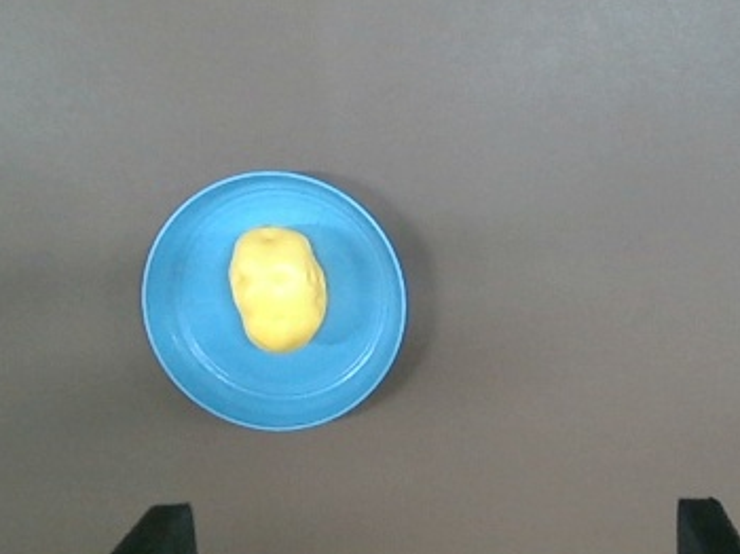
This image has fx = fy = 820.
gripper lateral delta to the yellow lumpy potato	13.7 cm left
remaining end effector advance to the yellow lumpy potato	41.8 cm
